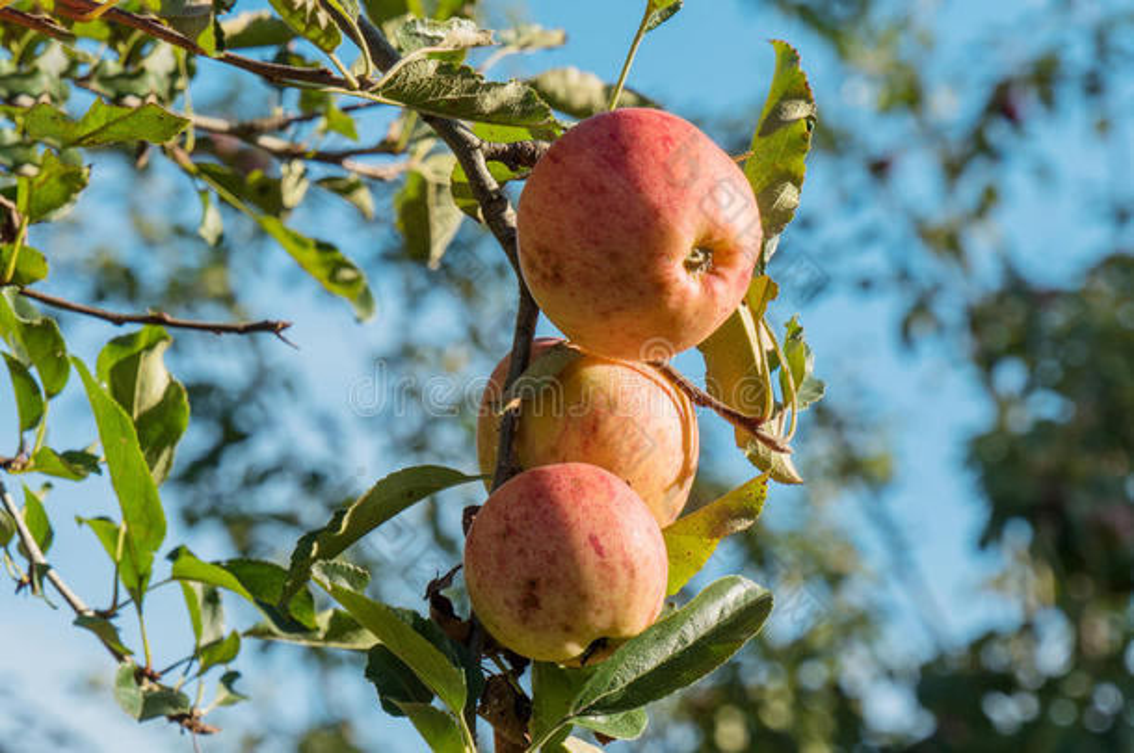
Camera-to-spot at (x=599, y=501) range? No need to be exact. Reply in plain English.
45 cm or so.
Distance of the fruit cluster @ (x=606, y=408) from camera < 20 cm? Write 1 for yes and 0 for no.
0
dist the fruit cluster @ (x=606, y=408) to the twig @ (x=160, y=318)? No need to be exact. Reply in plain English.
Roughly 17 cm in a straight line.
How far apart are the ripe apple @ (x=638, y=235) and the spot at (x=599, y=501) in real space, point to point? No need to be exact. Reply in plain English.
I'd say 7 cm.
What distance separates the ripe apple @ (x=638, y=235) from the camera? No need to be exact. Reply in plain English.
The depth is 45 cm.
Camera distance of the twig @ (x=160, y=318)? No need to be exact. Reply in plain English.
Approximately 57 cm.
